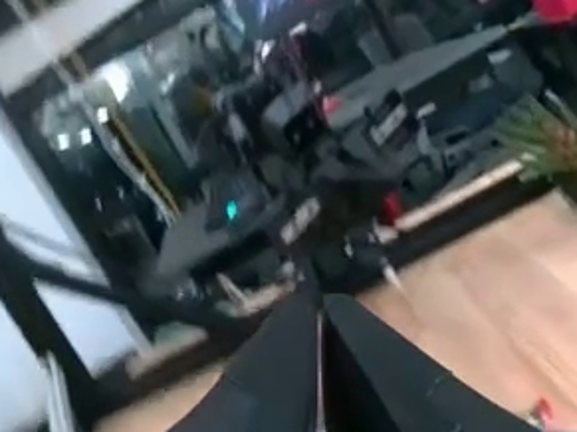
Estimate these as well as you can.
Q1. Can you see whether point (395, 56) or point (157, 94) is farther from the camera?
A1. Of the two, point (395, 56) and point (157, 94), the farther is point (157, 94).

Q2. please estimate depth for point (490, 193)
A rough figure will do.
A2. Along the camera's viewing axis, point (490, 193) is 80 centimetres out.

Q3. Along the viewing direction, how far away is point (173, 92)? A rough figure will do.
A3. The distance between the lens and point (173, 92) is 376 centimetres.

Q4. If I drew a straight line from point (395, 56) to point (173, 92), how long would it be? A rough figure will do.
A4. The vector from point (395, 56) to point (173, 92) has a length of 235 centimetres.

Q5. What distance is point (564, 272) from the camera at? A rough figure will do.
A5. The estimated depth of point (564, 272) from the camera is 57 centimetres.

Q6. I'd like the distance from the camera to point (191, 278). A rough figure will do.
A6. Seen from the camera, point (191, 278) lies at a depth of 116 centimetres.

Q7. What's the distance from my viewpoint to point (472, 234)? A rough figure will do.
A7. The camera is separated from point (472, 234) by 75 centimetres.

